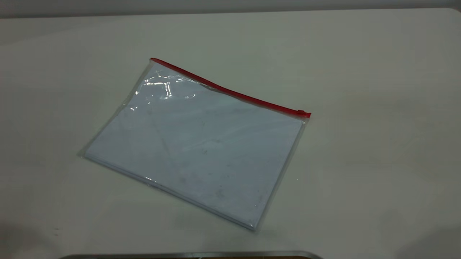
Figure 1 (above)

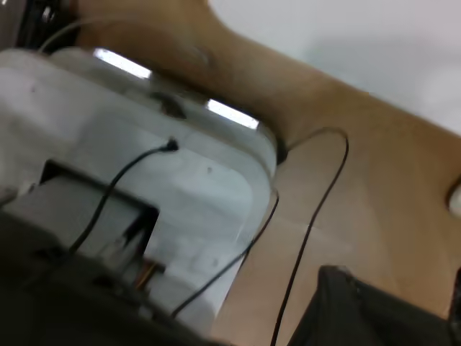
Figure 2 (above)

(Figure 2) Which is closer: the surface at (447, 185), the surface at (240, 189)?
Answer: the surface at (240, 189)
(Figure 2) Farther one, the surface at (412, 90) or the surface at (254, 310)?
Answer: the surface at (254, 310)
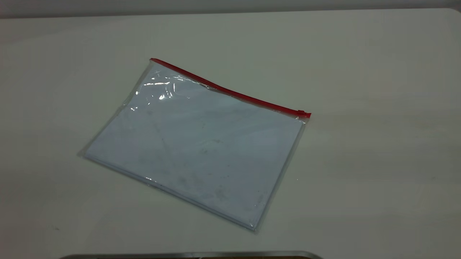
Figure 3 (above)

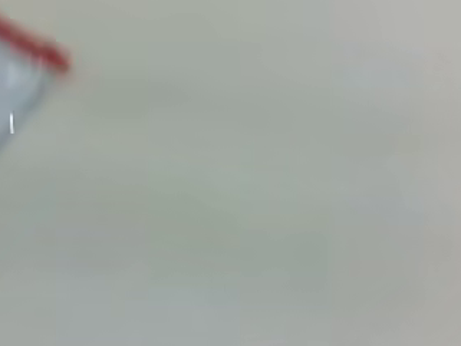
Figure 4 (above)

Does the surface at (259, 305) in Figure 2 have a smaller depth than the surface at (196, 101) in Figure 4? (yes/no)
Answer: no
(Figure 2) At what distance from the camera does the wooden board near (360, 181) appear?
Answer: roughly 111.0 centimetres
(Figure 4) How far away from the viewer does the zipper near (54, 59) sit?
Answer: roughly 51.8 centimetres
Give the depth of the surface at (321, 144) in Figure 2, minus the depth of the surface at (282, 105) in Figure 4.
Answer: 56.8 centimetres
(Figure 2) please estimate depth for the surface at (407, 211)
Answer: roughly 111.4 centimetres
